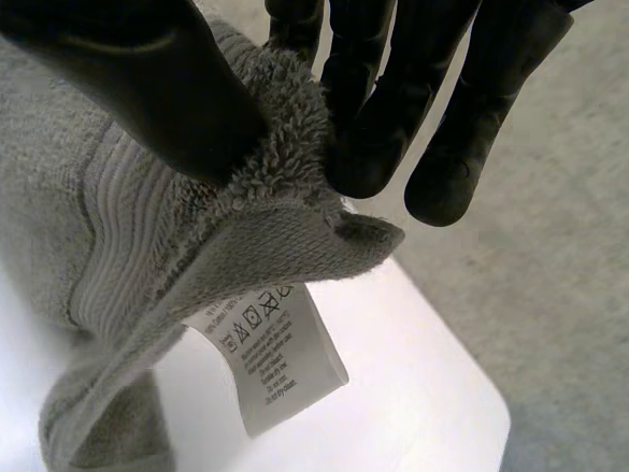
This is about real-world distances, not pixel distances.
how far between the spot at pixel (x=622, y=172) and the spot at pixel (x=214, y=362)
No need to be exact.
23 inches
What's farther from the viewpoint: the spot at pixel (x=214, y=362) or the spot at pixel (x=540, y=130)?
The spot at pixel (x=540, y=130)
How do the spot at pixel (x=541, y=318) and the spot at pixel (x=184, y=351) compare, which is closer to the camera?
The spot at pixel (x=184, y=351)
Estimate the extra distance from the camera to the spot at pixel (x=471, y=266) compared with the spot at pixel (x=181, y=425). No need to be exact.
14 inches
